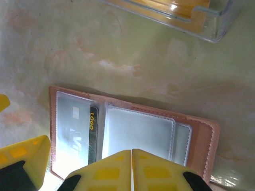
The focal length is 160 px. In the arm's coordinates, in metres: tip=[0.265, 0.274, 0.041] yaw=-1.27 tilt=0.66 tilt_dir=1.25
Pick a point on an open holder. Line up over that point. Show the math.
Open holder: pixel (201, 137)
Where the gripper would land: (147, 144)
Offset right in the image ≈ 0.034 m
Offset up in the image ≈ 0.009 m
Image right, in the arm's axes = (cos(yaw), sin(yaw)) = (cos(-1.27), sin(-1.27)) = (0.296, -0.955)
Image up, in the arm's axes = (-sin(yaw), cos(yaw)) = (0.955, 0.296)
Move = offset right × image right + offset up × image up = 0.034 × (0.296, -0.955) + 0.009 × (0.955, 0.296) = (0.019, -0.030) m
Target = tip + move = (0.265, 0.274) + (0.019, -0.030) = (0.284, 0.244) m
Distance to move = √(0.019² + (-0.030)²) = 0.036 m
Lined up before the move (within 0.02 m)? 0.036 ≥ 0.02, so no
